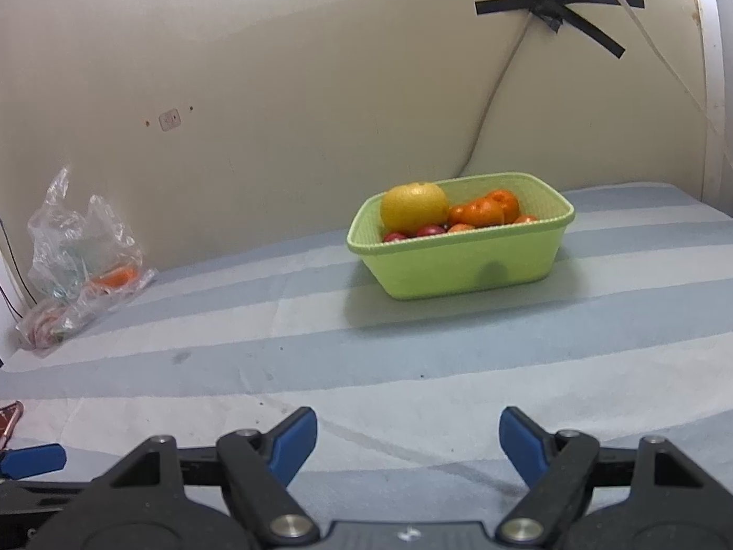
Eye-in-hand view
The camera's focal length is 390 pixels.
From one end to the other, the big yellow citrus seen at 414,205 is roughly 7 centimetres.
The big yellow citrus seen at 414,205 is at a depth of 35 centimetres.
The distance from the camera to the light green basket seen at 468,268 is 28 centimetres.
